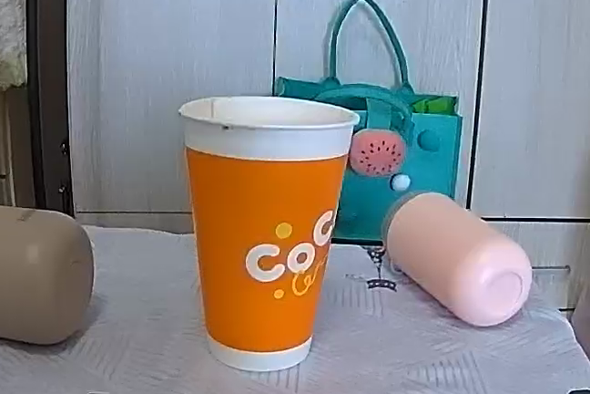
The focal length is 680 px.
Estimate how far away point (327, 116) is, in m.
0.361
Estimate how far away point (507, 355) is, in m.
0.396
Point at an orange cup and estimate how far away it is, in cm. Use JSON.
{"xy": [264, 159], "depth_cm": 31.0}
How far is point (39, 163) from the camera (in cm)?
88.8
